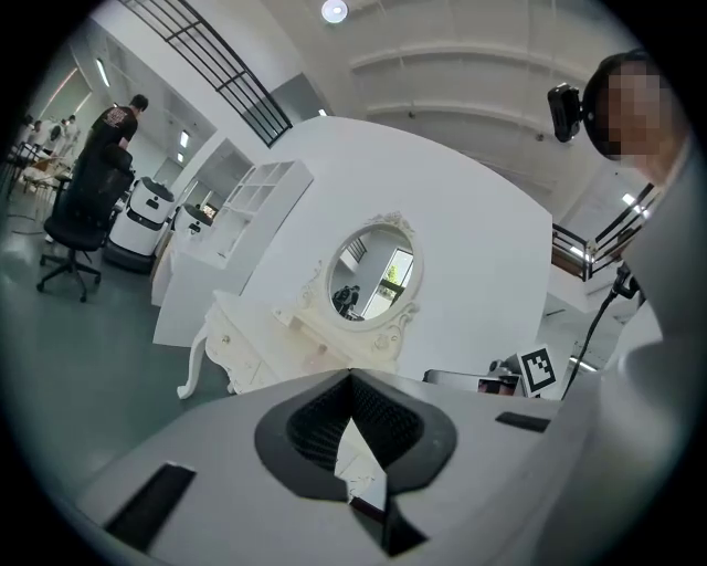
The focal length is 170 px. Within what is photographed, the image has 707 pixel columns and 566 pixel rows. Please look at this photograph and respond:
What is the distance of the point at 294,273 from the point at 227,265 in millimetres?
590

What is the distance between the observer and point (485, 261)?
70.8cm

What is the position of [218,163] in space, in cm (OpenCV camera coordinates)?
(-325.0, -288.1, 283.9)

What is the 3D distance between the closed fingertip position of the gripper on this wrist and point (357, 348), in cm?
71.3

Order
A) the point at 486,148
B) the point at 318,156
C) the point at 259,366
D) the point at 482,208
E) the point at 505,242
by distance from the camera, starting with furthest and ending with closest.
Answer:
the point at 486,148
the point at 318,156
the point at 482,208
the point at 505,242
the point at 259,366

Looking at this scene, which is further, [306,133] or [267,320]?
[306,133]

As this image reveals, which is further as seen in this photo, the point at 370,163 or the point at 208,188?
the point at 208,188

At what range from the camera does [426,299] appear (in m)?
0.770

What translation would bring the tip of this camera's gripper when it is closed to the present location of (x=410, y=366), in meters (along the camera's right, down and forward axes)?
(0.256, 0.335, 0.589)

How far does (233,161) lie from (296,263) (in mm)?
3539

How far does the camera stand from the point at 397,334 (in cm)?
73.7

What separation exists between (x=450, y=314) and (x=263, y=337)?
811 millimetres

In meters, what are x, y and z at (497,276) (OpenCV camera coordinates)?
(0.706, -0.026, 0.665)

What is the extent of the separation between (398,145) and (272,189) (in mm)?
1172

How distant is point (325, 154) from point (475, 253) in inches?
71.88

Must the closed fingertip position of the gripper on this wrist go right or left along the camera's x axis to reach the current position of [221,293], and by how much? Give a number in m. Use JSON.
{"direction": "left", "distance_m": 0.666}

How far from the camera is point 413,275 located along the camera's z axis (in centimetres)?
79.4

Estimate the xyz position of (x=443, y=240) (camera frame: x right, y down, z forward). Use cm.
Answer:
(49.0, -22.7, 82.5)

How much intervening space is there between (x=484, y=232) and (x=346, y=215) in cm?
88.1

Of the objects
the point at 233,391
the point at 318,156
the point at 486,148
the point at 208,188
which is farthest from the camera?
the point at 208,188

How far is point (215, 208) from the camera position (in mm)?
5218

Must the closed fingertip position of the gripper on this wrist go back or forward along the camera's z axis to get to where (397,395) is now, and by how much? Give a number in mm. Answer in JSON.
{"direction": "back", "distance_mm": 45}

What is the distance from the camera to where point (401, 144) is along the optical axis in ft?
3.980

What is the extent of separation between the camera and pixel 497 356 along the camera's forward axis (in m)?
0.565

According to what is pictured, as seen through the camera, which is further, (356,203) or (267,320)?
(356,203)

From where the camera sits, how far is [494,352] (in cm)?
57.6

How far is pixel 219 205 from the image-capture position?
5160 mm
